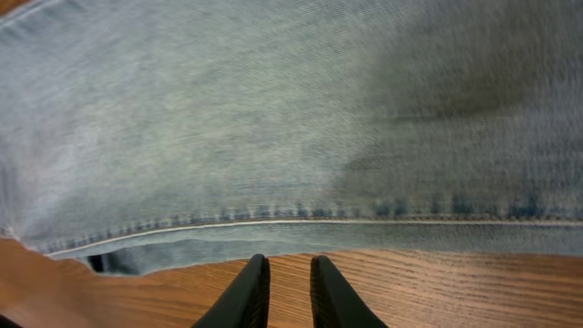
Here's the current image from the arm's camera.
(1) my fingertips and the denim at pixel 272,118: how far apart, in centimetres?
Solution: 9.2 centimetres
